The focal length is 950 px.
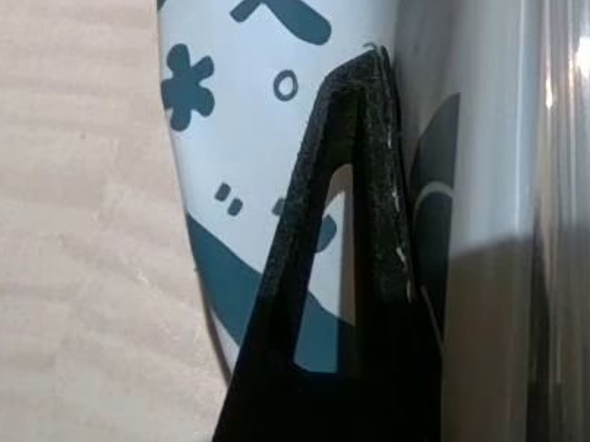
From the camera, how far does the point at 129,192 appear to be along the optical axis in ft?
0.677

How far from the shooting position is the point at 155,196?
20.6 centimetres

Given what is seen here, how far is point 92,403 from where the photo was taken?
19.5 cm

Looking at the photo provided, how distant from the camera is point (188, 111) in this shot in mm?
204

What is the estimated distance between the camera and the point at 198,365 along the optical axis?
0.197 meters

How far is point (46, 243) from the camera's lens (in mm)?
203
